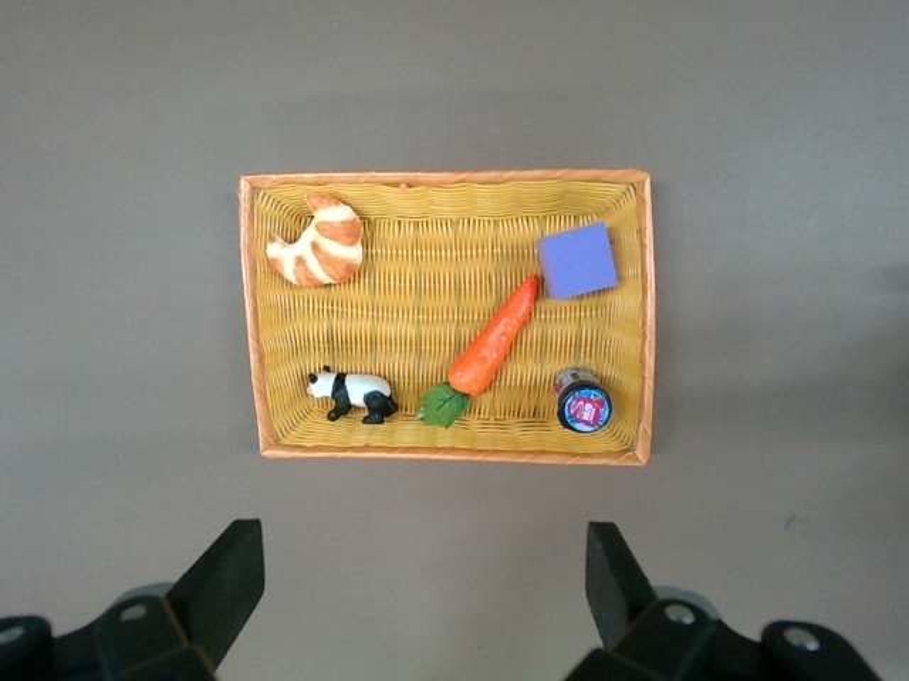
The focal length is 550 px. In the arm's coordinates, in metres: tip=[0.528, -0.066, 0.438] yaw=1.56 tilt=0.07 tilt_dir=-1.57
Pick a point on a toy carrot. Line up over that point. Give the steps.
Toy carrot: pixel (472, 372)
Spot straight below the gripper: (477, 372)
Error right in the picture: about -0.006 m
Error up in the picture: about 0.000 m
Picture right, in the arm's axes = (cos(yaw), sin(yaw)) = (cos(1.56), sin(1.56)) = (0.011, 1.000)
Picture up, in the arm's axes = (-sin(yaw), cos(yaw)) = (-1.000, 0.011)
Move = error right * picture right + error up * picture up = -0.006 * (0.011, 1.000) + 0.000 * (-1.000, 0.011) = (0.000, -0.006) m
Goal = tip + move = (0.528, -0.066) + (0.000, -0.006) = (0.528, -0.072) m
Distance to move = sqrt(0.000^2 + (-0.006)^2) = 0.006 m
Lined up already (within 0.02 m)? 0.006 < 0.02, so yes
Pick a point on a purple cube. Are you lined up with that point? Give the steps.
Purple cube: pixel (575, 256)
Spot straight below the gripper: (477, 372)
Error right in the picture: about 0.095 m
Error up in the picture: about 0.113 m
Picture right, in the arm's axes = (cos(yaw), sin(yaw)) = (cos(1.56), sin(1.56)) = (0.011, 1.000)
Picture up, in the arm's axes = (-sin(yaw), cos(yaw)) = (-1.000, 0.011)
Move = error right * picture right + error up * picture up = 0.095 * (0.011, 1.000) + 0.113 * (-1.000, 0.011) = (-0.112, 0.096) m
Goal = tip + move = (0.528, -0.066) + (-0.112, 0.096) = (0.416, 0.030) m
Distance to move = sqrt((-0.112)^2 + 0.096^2) = 0.148 m
Lined up (within 0.02 m)? 0.148 >= 0.02, so no
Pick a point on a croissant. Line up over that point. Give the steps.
Croissant: pixel (327, 254)
Spot straight below the gripper: (477, 372)
Error right in the picture: about -0.148 m
Error up in the picture: about 0.121 m
Picture right, in the arm's axes = (cos(yaw), sin(yaw)) = (cos(1.56), sin(1.56)) = (0.011, 1.000)
Picture up, in the arm's axes = (-sin(yaw), cos(yaw)) = (-1.000, 0.011)
Move = error right * picture right + error up * picture up = -0.148 * (0.011, 1.000) + 0.121 * (-1.000, 0.011) = (-0.123, -0.147) m
Goal = tip + move = (0.528, -0.066) + (-0.123, -0.147) = (0.405, -0.213) m
Distance to move = sqrt((-0.123)^2 + (-0.147)^2) = 0.192 m
Lined up already (within 0.02 m)? 0.192 >= 0.02, so no
